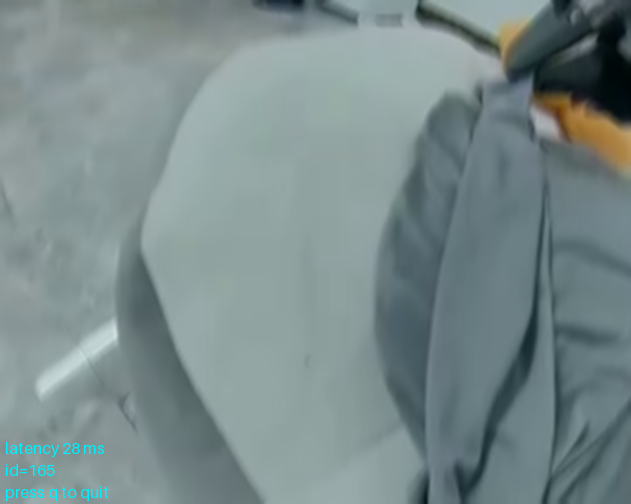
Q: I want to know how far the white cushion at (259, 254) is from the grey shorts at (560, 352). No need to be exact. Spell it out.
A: One hundred sixty-eight millimetres.
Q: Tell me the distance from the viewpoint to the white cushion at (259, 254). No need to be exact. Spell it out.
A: Two hundred eighteen millimetres.
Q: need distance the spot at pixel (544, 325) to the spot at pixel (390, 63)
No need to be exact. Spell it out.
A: Three hundred nine millimetres.
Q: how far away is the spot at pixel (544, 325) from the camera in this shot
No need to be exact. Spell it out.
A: One hundred thirty-two millimetres.
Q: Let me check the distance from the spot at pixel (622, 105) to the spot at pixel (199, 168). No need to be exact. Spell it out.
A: Three hundred twenty-nine millimetres.
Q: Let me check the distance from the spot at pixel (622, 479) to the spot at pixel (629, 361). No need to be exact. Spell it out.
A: Fifty-six millimetres.
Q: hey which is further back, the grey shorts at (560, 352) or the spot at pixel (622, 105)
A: The spot at pixel (622, 105).
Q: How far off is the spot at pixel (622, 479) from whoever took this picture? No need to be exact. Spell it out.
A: Eighty-nine millimetres.
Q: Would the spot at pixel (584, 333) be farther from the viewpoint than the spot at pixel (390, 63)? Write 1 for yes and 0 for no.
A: 0
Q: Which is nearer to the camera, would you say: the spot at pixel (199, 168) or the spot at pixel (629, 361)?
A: The spot at pixel (629, 361).
